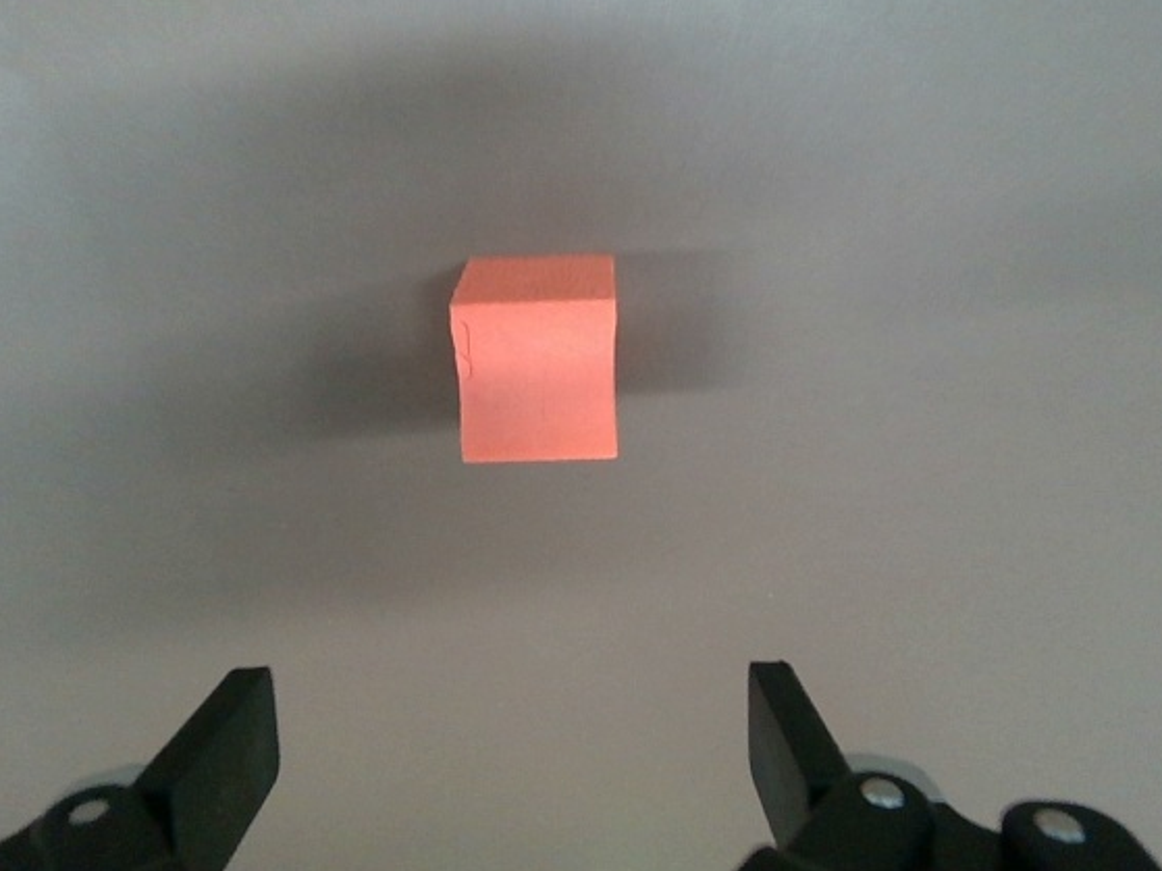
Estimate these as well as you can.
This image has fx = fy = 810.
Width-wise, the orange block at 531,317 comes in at 5.8 centimeters.
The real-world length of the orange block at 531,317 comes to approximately 8.5 centimeters.
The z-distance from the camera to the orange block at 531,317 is 29.2 centimeters.
